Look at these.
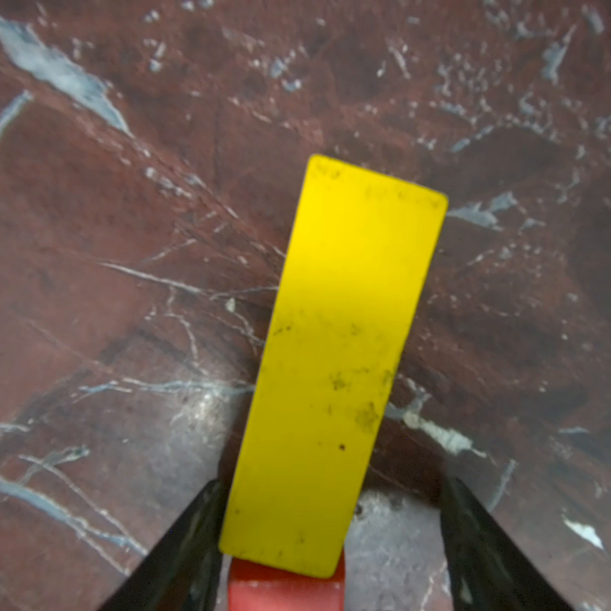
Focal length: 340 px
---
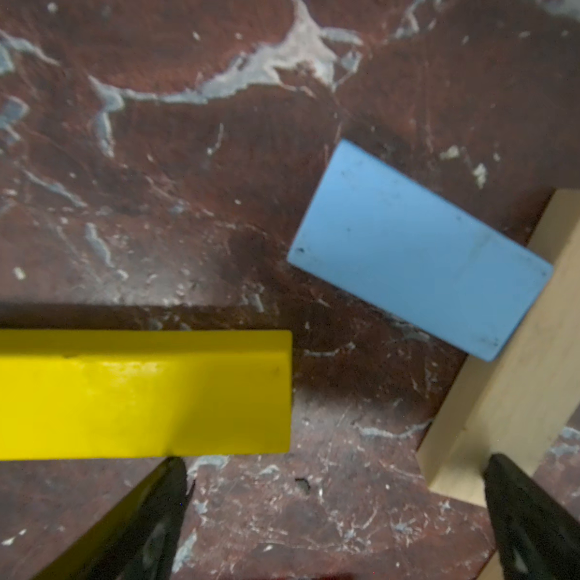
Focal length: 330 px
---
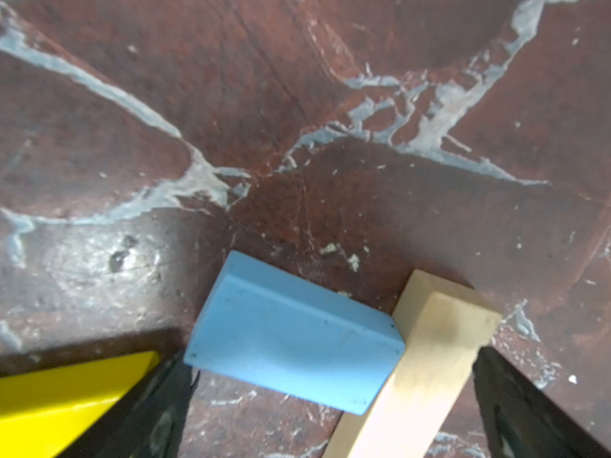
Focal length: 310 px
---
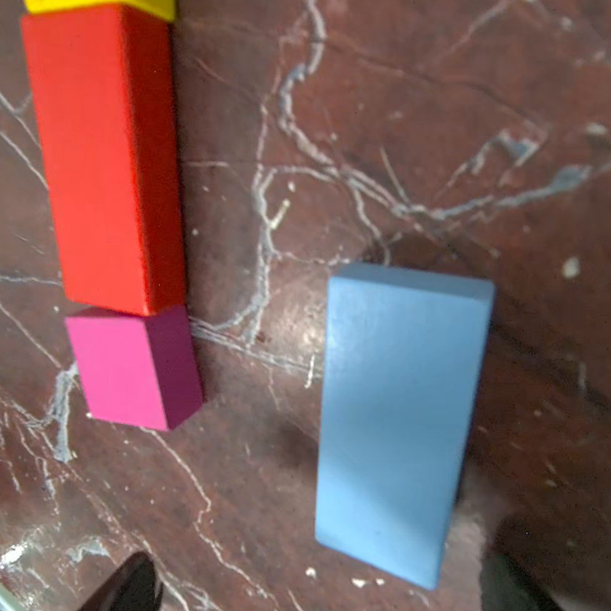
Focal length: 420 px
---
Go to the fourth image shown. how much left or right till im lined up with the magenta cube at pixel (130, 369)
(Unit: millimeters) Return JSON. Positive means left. {"left_mm": 49}
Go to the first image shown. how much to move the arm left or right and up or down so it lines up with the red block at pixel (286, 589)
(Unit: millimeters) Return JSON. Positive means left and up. {"left_mm": 12, "up_mm": -12}
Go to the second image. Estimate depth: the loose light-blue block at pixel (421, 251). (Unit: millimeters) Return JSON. {"answer_mm": 78}
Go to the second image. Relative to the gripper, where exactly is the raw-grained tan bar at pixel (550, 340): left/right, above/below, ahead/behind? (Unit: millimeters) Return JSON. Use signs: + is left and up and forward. {"left_mm": -58, "up_mm": 36, "forward_mm": 11}
